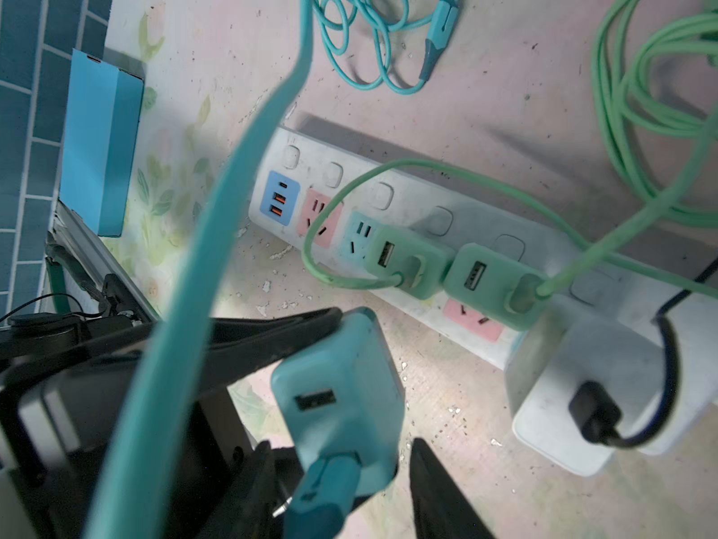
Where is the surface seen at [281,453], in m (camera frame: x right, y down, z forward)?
(-0.034, 0.074, 0.125)

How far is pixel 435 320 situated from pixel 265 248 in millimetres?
181

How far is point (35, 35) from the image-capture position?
0.392m

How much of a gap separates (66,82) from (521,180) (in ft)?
2.063

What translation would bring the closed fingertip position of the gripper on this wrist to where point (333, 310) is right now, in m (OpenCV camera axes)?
(-0.001, -0.042, 0.004)

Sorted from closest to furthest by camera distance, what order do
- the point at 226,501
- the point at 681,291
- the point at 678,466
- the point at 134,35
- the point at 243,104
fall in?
the point at 226,501 < the point at 681,291 < the point at 678,466 < the point at 243,104 < the point at 134,35

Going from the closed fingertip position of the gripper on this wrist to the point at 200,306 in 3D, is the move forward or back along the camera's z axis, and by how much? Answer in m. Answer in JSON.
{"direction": "back", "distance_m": 0.045}

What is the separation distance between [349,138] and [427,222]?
0.340ft

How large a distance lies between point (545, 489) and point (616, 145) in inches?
7.91

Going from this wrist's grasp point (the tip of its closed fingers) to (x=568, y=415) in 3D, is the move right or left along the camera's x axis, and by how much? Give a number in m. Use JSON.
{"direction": "right", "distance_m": 0.088}

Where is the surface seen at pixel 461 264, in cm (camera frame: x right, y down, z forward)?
(4.7, -0.2, 14.5)

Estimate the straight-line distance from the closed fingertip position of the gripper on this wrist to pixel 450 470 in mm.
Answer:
178

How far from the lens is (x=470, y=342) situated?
188mm

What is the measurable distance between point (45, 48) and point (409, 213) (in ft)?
1.871

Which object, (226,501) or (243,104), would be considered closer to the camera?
(226,501)

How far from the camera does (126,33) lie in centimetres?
38.2

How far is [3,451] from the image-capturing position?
7.8 cm

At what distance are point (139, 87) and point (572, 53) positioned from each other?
445mm

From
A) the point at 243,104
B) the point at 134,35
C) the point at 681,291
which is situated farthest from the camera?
the point at 134,35

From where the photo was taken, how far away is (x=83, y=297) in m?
0.474

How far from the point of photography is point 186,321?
46mm

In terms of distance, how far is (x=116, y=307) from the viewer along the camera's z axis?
1.336ft

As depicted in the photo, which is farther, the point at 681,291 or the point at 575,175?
the point at 575,175

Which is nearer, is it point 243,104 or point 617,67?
point 617,67

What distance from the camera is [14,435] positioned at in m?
0.079

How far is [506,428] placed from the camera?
21.0 centimetres

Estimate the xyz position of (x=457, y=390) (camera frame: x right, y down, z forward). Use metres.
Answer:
(0.071, 0.082, 0.223)
